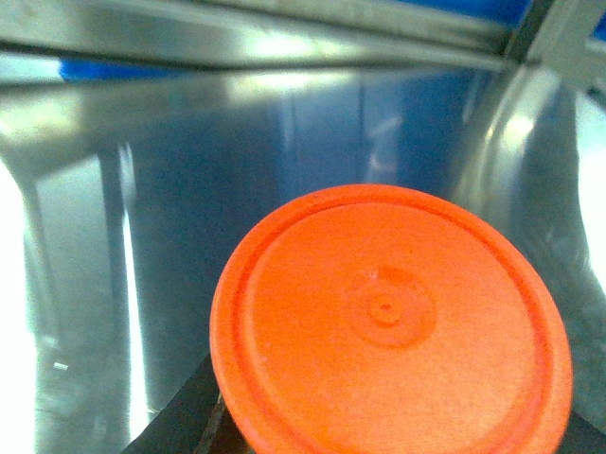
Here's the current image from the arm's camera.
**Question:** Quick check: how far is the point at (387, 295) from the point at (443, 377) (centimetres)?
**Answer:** 1.5 centimetres

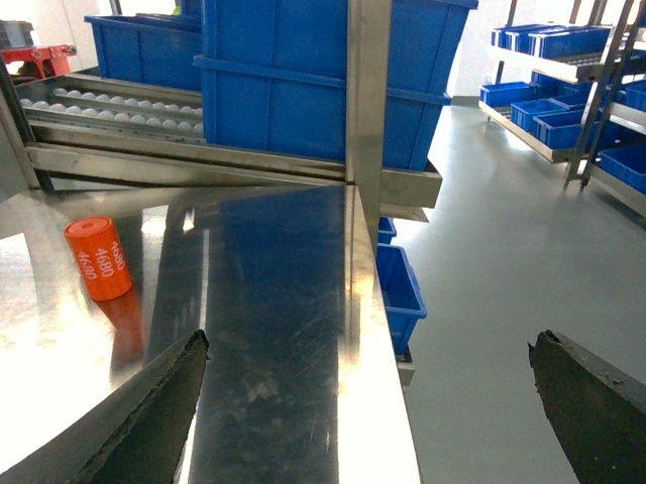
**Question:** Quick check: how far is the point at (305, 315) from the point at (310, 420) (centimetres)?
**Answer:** 13.1 centimetres

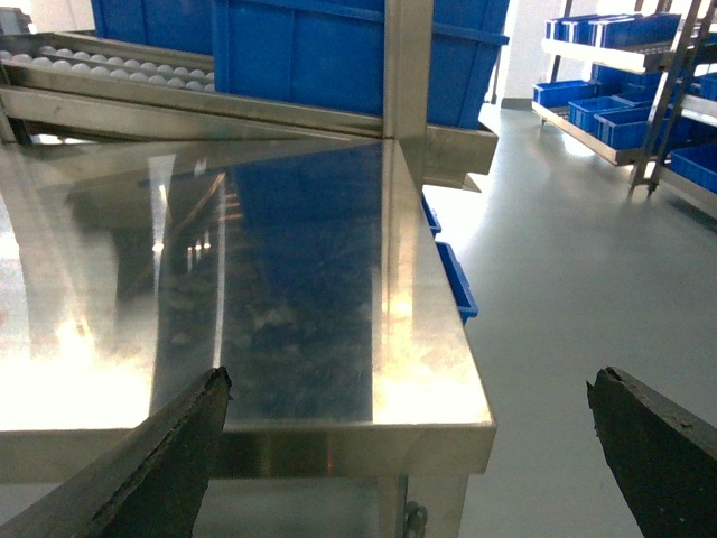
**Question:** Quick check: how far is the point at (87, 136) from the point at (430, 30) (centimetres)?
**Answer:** 56.1 centimetres

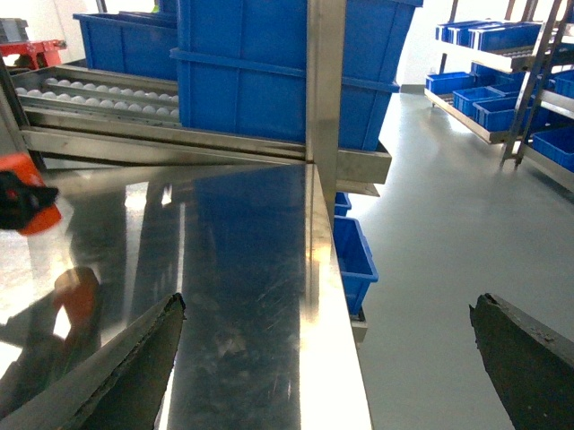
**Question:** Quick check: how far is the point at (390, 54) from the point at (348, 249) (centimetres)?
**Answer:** 79.7 centimetres

